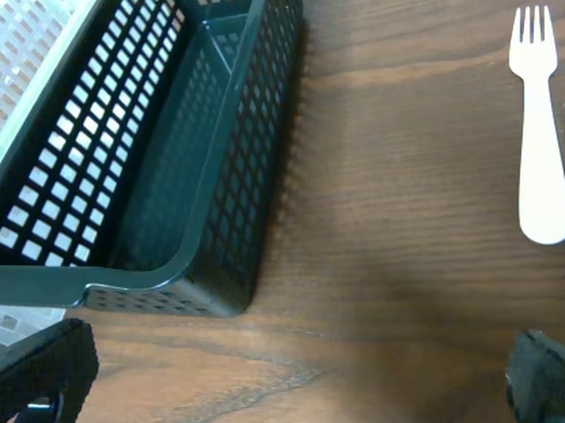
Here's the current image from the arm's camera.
1. Tell me the distance from the camera to the black basket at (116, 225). I need it in centimetres. Round it. Spell it out.
twenty-nine centimetres
2. quick check: the smooth white handle at (545, 214) left or right of the tool tip
right
3. left or right of the gripper, the black basket?
left
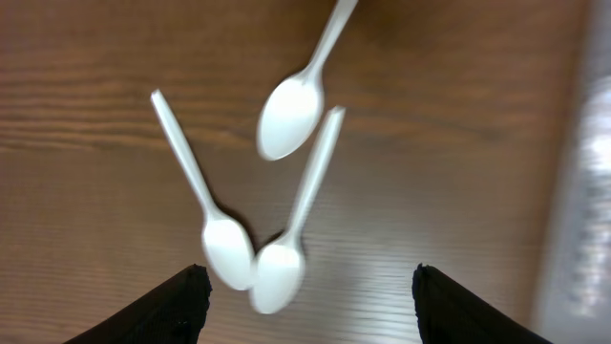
4. Tell me the distance from the camera to the smooth white handle at (170, 125). I need it in centimetres. Round it. Spell it out.
twenty-four centimetres
5. quick check: the smooth white handle at (170, 125) left or right of the tool tip
left
6. left or right of the gripper, the white spoon at (225, 240)?
left
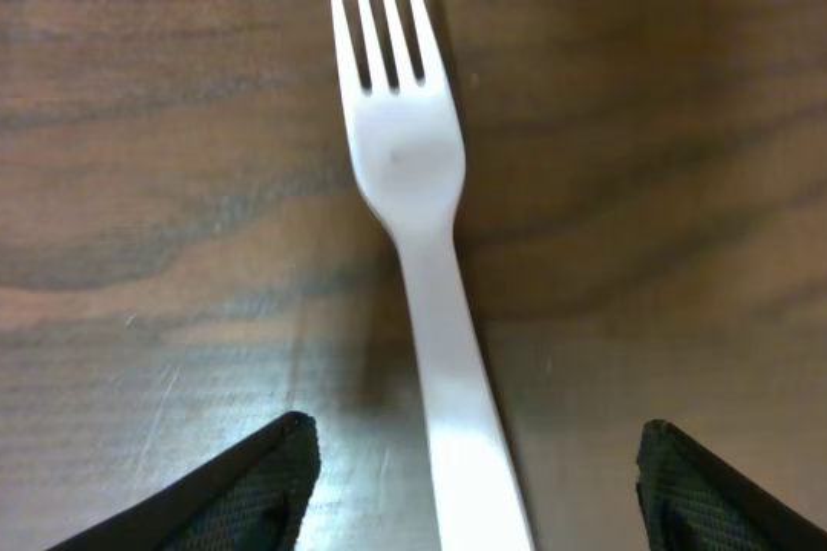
7. Tell me the distance from the camera to the white fork. I need it in centimetres. Round it. Spell it out.
twelve centimetres
8. quick check: the white fork left or right of the tool tip
left
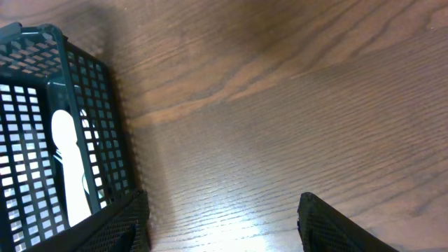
9. Tell me the distance from the camera to the black basket at (54, 80). I need it in centimetres. Round it. Spell it out.
thirty-one centimetres
10. quick check: the black basket at (54, 80) left or right of the tool tip
left
